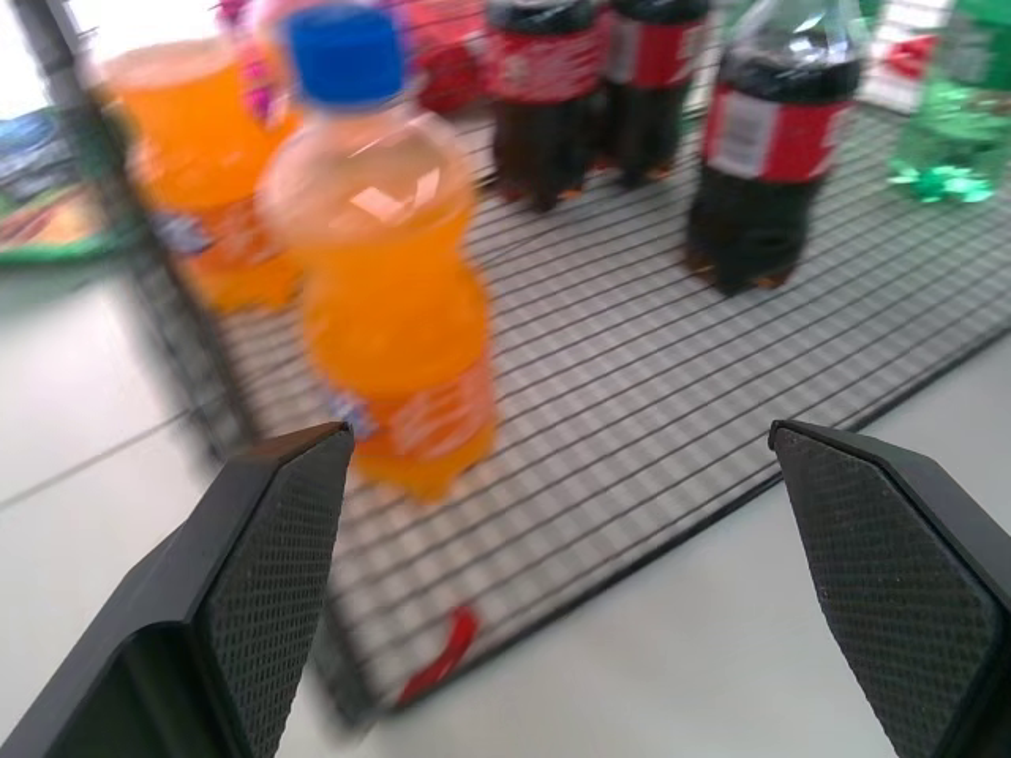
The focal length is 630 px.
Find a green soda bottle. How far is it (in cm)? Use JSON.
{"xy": [953, 153], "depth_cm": 33.8}
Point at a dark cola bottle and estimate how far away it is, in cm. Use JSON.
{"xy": [545, 43], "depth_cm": 30.0}
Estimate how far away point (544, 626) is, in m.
0.205
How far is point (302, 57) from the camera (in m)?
0.138
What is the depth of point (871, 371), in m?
0.277
